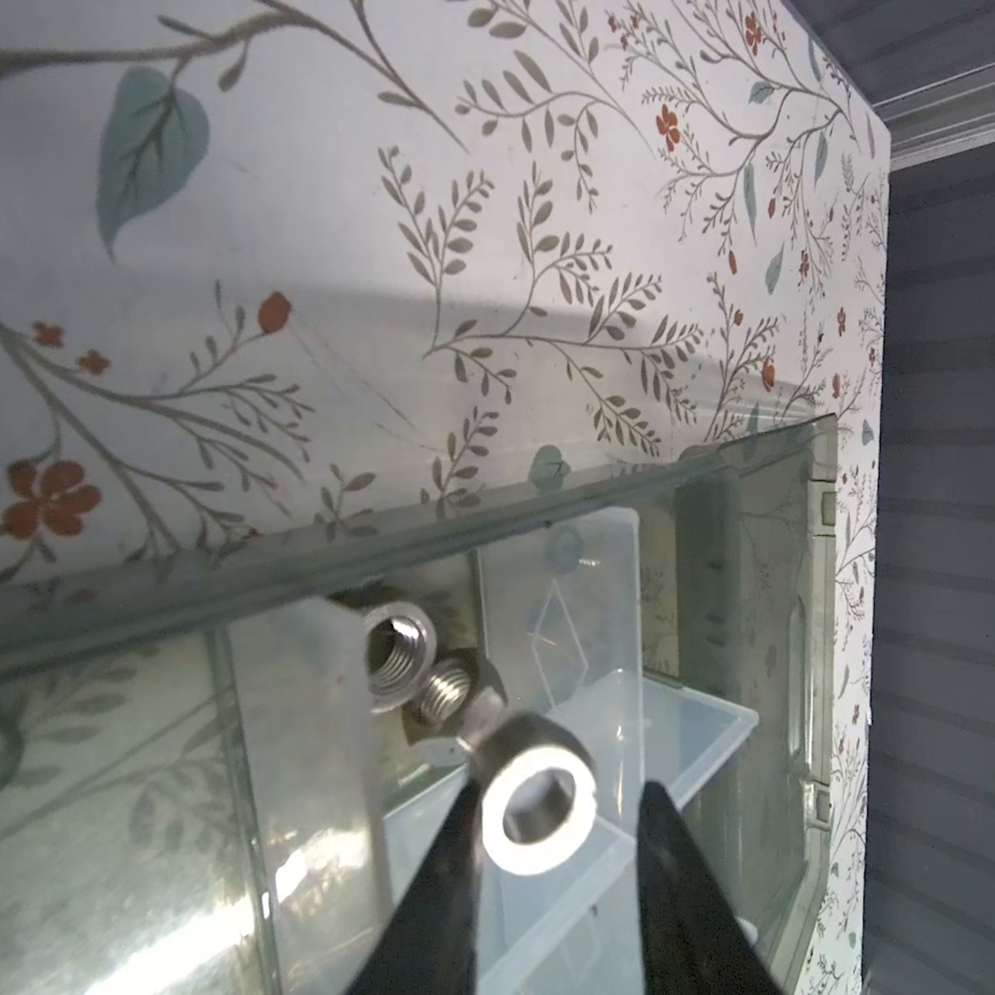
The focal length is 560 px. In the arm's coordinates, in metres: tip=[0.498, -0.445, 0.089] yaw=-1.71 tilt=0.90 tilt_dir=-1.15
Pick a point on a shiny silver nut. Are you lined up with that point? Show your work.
Shiny silver nut: at (538, 811)
Where the gripper would land, going straight down: (554, 822)
Error right in the picture: about -0.005 m
Error up in the picture: about 0.003 m
Picture right, in the arm's axes = (cos(yaw), sin(yaw)) = (cos(-1.71), sin(-1.71)) = (-0.139, -0.990)
Picture up, in the arm's axes = (-sin(yaw), cos(yaw)) = (0.990, -0.139)
Move = error right * picture right + error up * picture up = -0.005 * (-0.139, -0.990) + 0.003 * (0.990, -0.139) = (0.004, 0.005) m
Goal = tip + move = (0.498, -0.445) + (0.004, 0.005) = (0.502, -0.440) m
Length of the move = sqrt(0.004^2 + 0.005^2) = 0.006 m
Lined up (within 0.02 m)? 0.006 < 0.02, so yes
